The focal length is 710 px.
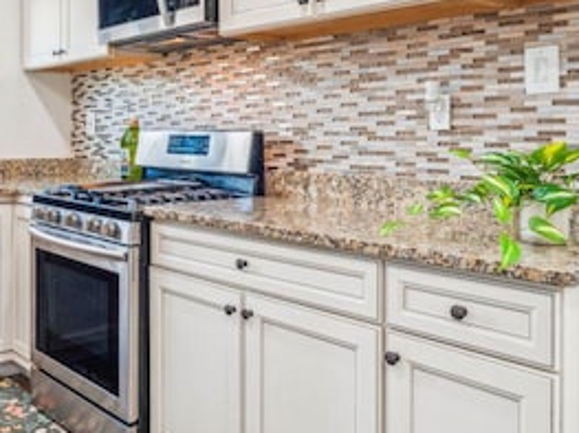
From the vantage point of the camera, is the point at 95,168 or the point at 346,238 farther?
the point at 95,168

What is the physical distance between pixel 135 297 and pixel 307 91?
1.00 meters

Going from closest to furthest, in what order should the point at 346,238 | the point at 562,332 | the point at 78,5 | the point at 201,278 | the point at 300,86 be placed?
the point at 562,332 → the point at 346,238 → the point at 201,278 → the point at 300,86 → the point at 78,5

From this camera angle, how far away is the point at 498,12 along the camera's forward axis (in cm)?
213

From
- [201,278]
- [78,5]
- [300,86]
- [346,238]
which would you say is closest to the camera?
[346,238]

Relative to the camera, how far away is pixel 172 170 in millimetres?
3087

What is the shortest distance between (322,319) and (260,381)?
32cm

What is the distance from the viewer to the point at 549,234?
162cm

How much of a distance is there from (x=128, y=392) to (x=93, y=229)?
0.58m

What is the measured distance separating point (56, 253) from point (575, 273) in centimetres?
198

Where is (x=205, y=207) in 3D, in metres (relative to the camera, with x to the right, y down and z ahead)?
(-0.29, -0.03, 2.38)

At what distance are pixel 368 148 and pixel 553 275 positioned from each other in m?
1.16

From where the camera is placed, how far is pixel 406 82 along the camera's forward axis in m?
2.39

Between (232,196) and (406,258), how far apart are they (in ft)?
3.84

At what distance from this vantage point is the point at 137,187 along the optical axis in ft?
9.31

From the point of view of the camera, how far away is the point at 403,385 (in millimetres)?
1726

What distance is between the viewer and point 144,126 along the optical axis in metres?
3.44

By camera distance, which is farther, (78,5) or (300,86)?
(78,5)

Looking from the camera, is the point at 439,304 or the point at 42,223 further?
the point at 42,223

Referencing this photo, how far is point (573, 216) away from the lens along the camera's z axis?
77.0 inches

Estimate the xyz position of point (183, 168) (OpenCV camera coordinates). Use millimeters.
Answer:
(-465, -211, 3023)

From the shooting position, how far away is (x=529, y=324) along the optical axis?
151 cm

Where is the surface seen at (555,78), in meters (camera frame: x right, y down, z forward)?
(0.70, -0.38, 2.03)
